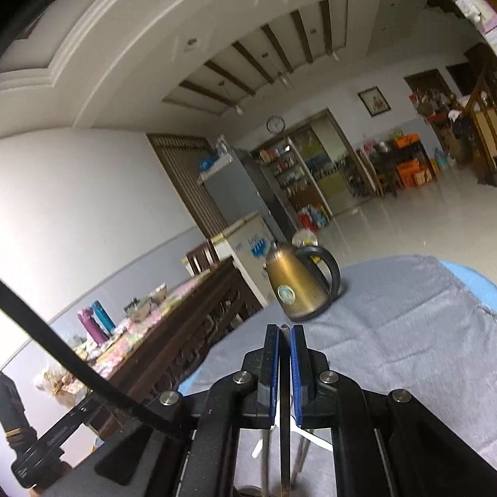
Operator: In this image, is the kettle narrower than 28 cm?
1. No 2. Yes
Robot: 2. Yes
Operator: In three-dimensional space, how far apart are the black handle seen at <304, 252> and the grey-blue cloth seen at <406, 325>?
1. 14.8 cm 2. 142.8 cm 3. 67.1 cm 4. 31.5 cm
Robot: 4. 31.5 cm
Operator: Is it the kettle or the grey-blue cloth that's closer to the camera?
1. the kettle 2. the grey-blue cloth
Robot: 2. the grey-blue cloth
